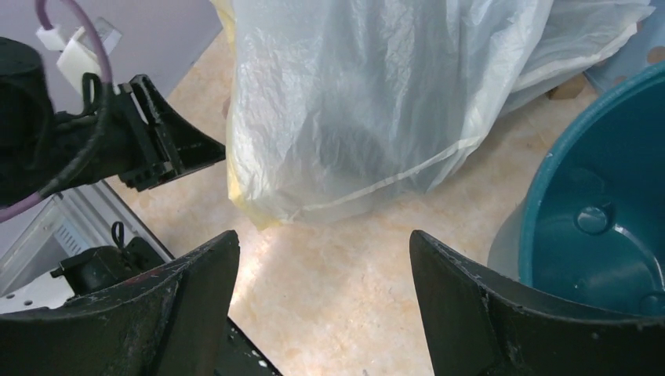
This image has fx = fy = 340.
### How far is the teal trash bin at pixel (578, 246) from the end of the gripper fingers (centimeters)?
38 centimetres

